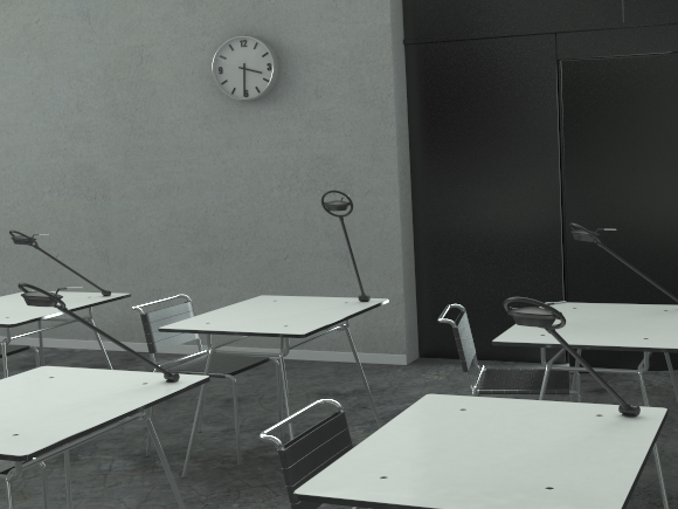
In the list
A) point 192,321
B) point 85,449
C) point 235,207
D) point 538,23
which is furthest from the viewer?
point 235,207

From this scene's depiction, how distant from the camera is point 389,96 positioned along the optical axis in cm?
625

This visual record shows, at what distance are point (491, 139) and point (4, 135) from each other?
355cm

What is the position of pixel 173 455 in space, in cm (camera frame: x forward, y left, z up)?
(483, 76, -92)

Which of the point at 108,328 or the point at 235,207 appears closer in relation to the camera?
the point at 235,207

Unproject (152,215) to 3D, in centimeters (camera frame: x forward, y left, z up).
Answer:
(706, 126, 26)

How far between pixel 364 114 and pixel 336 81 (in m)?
0.28

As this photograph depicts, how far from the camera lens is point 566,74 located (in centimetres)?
578

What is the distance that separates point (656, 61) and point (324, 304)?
244 cm

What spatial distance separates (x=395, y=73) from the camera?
6262 mm

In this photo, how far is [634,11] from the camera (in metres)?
5.79

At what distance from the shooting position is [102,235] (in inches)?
286

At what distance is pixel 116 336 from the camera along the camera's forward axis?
733 centimetres

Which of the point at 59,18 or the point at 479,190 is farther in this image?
the point at 59,18

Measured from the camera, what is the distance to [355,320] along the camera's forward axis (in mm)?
6548

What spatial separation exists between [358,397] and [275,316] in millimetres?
1305

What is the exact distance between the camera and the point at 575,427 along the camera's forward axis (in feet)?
8.80

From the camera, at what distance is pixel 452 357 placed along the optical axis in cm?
655

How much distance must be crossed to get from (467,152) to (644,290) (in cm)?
134

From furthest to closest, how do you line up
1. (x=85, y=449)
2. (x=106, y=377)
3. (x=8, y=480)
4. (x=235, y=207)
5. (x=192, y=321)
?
1. (x=235, y=207)
2. (x=85, y=449)
3. (x=192, y=321)
4. (x=106, y=377)
5. (x=8, y=480)

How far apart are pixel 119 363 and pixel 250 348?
0.87 meters

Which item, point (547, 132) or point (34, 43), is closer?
point (547, 132)

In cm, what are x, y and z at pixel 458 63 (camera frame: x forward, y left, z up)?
(627, -73, 116)
